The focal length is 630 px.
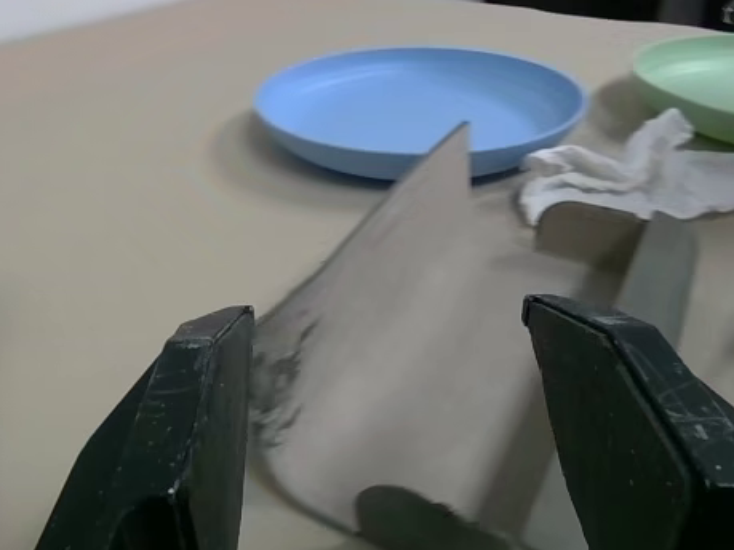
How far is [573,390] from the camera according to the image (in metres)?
0.09

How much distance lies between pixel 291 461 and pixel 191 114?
0.896 feet

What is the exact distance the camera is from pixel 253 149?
344 millimetres

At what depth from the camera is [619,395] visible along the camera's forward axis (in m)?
0.07

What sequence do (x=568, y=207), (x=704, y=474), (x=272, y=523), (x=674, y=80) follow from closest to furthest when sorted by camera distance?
1. (x=704, y=474)
2. (x=272, y=523)
3. (x=568, y=207)
4. (x=674, y=80)

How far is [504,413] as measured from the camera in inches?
7.75

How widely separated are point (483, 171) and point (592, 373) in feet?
0.79

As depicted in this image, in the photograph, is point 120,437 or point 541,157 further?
point 541,157

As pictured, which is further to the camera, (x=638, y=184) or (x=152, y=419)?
(x=638, y=184)

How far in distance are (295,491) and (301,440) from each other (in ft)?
0.05

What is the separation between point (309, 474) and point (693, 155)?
27.2cm

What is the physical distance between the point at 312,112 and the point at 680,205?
0.21m

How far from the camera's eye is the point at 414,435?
0.611ft

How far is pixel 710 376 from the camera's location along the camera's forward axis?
210 mm

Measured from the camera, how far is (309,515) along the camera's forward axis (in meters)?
0.16

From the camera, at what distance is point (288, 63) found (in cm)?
47.3

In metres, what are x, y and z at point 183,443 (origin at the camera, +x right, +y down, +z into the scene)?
(-0.019, 0.017, 0.064)

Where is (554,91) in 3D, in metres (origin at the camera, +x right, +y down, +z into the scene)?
(0.115, -0.114, 0.395)

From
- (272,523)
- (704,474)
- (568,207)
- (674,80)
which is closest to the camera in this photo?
(704,474)

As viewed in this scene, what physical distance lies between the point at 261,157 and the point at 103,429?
28.3cm

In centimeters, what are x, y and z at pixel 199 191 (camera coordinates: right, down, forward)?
(-8.2, -4.1, 30.4)

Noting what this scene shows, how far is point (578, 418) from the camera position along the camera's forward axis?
0.09 m

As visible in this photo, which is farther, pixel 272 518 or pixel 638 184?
pixel 638 184
